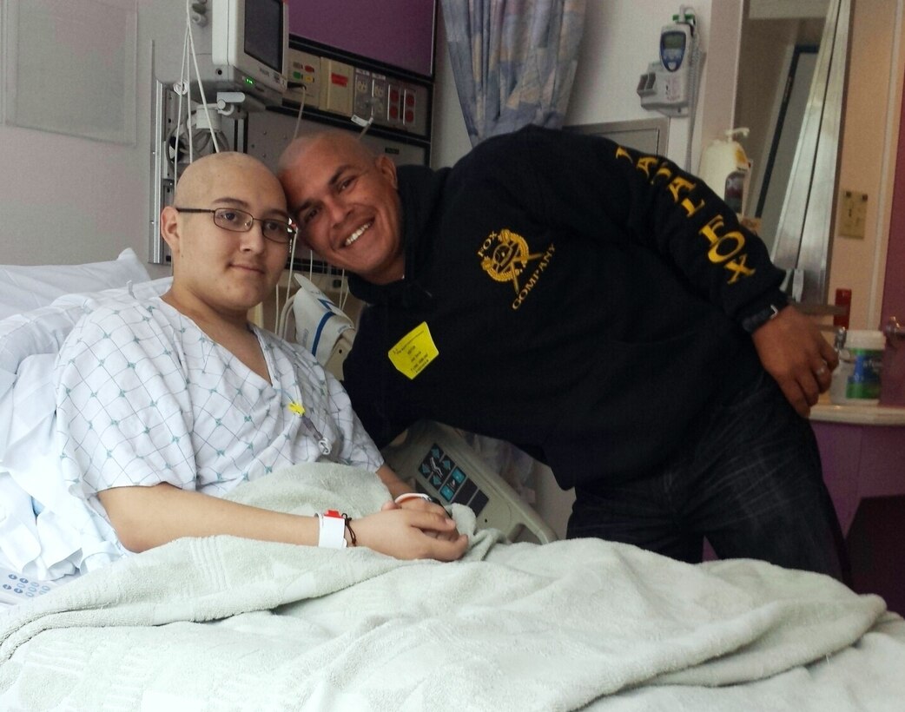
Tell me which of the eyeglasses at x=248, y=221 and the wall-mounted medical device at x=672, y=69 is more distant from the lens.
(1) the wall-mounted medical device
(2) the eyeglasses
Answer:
1
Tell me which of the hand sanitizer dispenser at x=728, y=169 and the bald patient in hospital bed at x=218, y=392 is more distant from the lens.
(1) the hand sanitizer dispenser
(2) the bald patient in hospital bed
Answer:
1
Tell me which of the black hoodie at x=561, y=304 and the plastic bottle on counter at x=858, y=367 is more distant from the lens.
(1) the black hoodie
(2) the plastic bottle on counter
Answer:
2
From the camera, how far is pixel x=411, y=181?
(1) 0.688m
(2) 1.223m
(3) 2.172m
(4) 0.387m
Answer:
3
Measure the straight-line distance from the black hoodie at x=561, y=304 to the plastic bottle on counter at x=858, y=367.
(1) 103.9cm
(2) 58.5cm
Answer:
1
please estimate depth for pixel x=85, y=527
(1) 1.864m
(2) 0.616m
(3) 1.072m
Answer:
1
